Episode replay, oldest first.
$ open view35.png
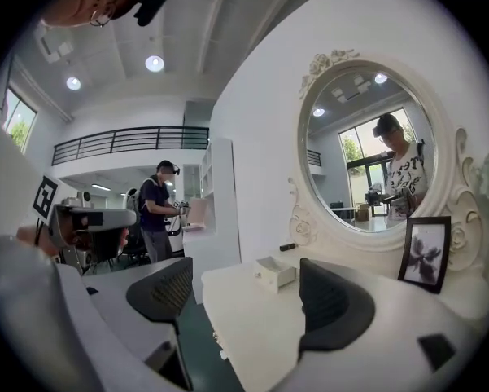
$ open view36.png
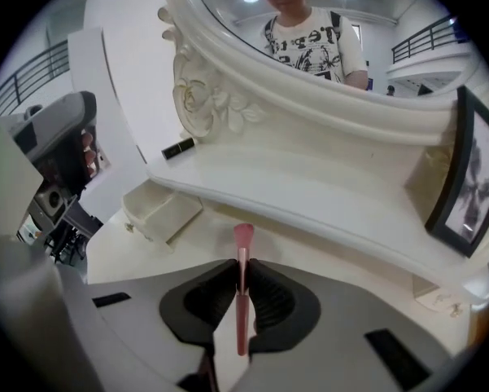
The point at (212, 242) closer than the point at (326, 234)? no
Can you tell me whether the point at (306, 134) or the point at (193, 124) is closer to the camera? point at (306, 134)
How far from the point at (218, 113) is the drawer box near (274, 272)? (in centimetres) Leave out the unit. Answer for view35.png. 267.6
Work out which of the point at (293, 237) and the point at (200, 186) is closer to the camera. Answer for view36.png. point at (200, 186)
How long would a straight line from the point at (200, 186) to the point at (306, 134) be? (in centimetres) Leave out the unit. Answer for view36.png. 15.1
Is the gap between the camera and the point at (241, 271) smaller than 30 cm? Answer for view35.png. no
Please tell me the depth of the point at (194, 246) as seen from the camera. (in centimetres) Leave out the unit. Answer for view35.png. 116.7
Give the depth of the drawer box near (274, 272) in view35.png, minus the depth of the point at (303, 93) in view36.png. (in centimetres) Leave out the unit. 26.0
